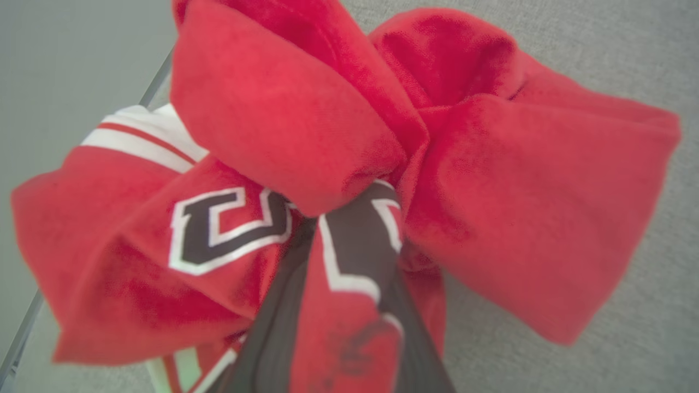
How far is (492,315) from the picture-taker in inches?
4.24

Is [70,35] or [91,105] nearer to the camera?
[70,35]

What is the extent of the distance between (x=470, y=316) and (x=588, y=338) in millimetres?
47

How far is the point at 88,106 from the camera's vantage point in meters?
0.41

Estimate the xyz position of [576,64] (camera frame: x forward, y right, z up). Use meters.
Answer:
(0.122, 0.110, 0.060)

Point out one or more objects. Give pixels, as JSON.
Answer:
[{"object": "garment", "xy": [519, 191]}]

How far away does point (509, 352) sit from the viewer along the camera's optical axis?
0.10 metres

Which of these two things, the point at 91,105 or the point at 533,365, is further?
the point at 91,105

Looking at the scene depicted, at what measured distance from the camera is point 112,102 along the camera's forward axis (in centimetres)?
43.6

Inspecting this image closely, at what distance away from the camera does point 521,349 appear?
0.10 m

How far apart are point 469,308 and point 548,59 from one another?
0.401ft

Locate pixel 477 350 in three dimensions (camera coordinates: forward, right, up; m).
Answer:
(0.107, 0.053, -0.067)

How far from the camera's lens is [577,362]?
101mm

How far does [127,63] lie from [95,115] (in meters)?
0.10

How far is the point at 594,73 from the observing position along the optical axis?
12.0 centimetres

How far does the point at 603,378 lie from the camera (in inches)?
3.87

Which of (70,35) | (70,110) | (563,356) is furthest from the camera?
(70,110)
